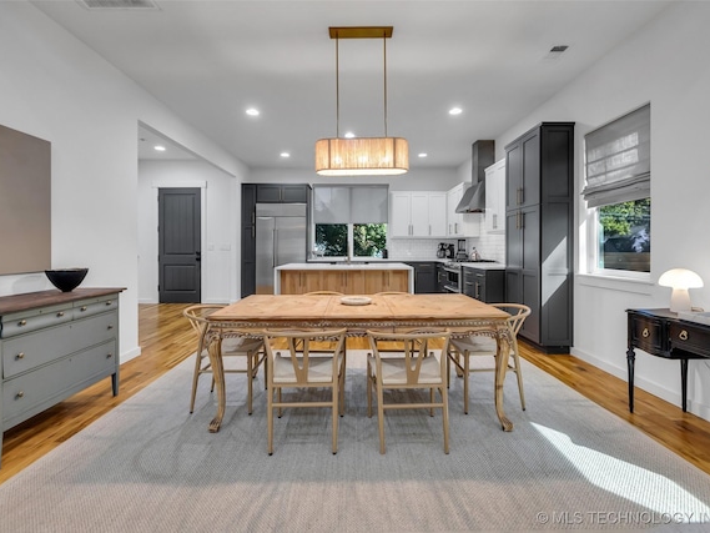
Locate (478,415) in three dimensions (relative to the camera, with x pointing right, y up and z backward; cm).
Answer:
(88, -105, -271)

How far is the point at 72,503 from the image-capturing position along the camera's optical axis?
1.82 meters

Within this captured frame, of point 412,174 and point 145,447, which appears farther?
point 412,174

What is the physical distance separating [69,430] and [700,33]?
4.97m

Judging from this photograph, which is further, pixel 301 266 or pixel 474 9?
pixel 301 266

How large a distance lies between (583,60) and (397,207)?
184 inches

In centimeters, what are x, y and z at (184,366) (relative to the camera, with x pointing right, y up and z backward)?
(-171, -100, -394)

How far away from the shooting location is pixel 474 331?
2.46 metres

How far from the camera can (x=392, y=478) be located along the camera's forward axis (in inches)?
77.6

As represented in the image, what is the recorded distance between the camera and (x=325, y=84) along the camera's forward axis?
4.21m

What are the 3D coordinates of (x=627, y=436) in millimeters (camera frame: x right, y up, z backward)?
(1687, -1050, -2353)

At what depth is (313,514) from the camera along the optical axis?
67.6 inches

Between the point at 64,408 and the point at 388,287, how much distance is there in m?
3.56

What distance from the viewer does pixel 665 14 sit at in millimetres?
2838

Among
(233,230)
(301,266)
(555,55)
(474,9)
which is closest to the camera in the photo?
(474,9)

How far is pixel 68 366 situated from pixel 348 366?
2.24 metres

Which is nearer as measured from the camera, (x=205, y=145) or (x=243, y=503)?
(x=243, y=503)

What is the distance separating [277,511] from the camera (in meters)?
1.75

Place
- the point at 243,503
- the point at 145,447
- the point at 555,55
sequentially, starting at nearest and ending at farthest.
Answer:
the point at 243,503 → the point at 145,447 → the point at 555,55

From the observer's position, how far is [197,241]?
8.04 m

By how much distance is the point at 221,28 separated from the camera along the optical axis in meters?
3.15

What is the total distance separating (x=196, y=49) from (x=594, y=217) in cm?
416

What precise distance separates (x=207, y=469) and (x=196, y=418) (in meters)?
0.71
